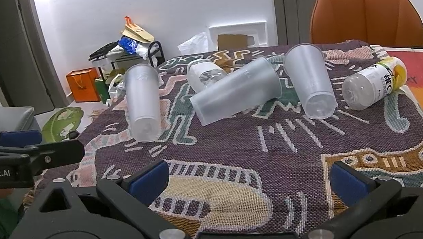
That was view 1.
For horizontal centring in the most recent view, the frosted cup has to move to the left.
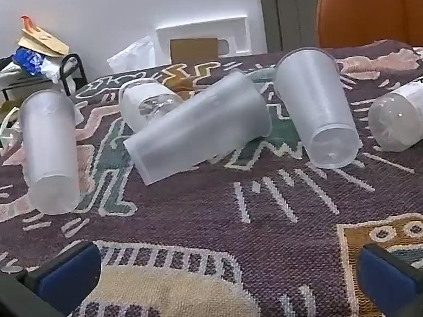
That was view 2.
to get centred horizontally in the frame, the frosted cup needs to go left.
